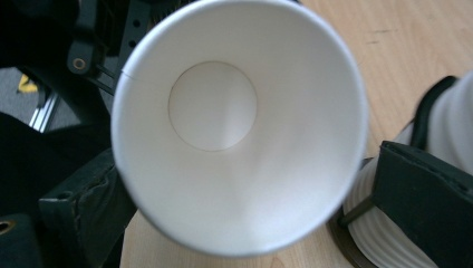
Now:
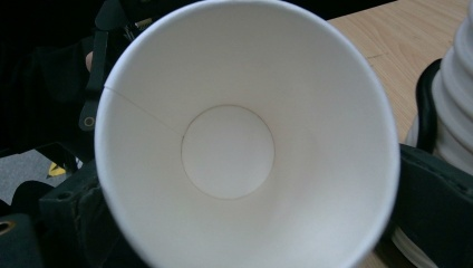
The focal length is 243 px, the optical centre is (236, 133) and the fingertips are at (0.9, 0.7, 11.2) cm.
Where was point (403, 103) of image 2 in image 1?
[396, 90]
